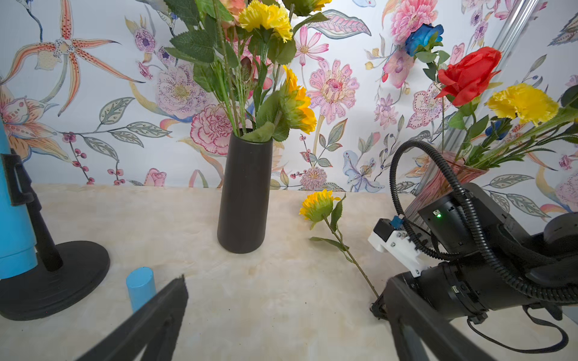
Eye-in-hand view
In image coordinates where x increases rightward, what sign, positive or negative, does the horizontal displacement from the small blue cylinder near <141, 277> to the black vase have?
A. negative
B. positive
B.
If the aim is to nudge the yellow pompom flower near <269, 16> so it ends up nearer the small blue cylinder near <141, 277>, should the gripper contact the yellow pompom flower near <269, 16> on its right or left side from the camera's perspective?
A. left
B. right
B.
